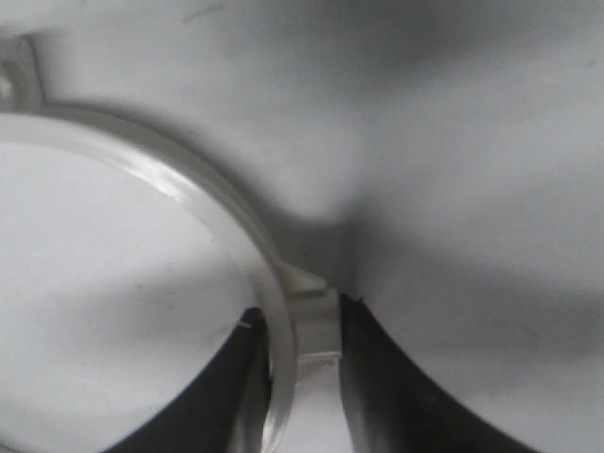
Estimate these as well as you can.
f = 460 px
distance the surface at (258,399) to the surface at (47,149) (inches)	3.4
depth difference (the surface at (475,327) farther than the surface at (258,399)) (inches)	1.9
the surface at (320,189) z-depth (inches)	5.0
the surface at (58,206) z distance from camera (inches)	5.1
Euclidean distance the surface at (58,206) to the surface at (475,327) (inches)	4.9
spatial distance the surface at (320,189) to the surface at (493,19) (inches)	2.4
